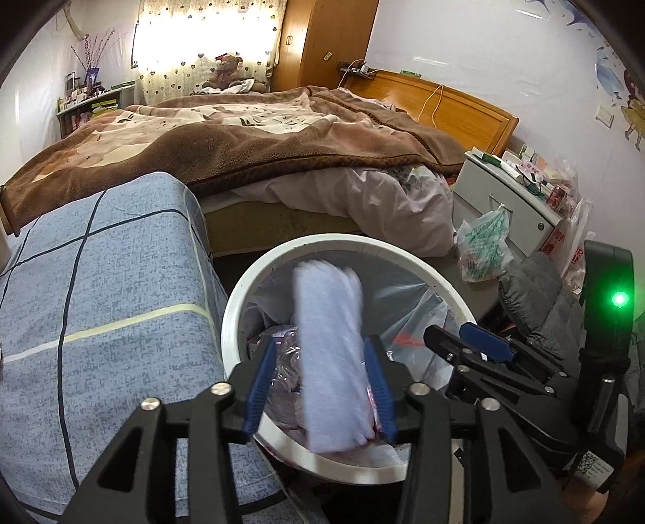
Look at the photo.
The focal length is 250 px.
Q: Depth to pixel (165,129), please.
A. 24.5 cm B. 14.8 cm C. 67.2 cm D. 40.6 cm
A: C. 67.2 cm
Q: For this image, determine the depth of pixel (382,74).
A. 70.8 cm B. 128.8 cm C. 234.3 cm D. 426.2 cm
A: B. 128.8 cm
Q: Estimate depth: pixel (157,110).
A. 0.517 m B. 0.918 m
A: B. 0.918 m
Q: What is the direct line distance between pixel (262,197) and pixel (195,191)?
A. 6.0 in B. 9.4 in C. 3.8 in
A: A. 6.0 in
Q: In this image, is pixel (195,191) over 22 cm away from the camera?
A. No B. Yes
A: B. Yes
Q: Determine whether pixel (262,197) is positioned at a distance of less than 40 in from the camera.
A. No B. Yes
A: B. Yes
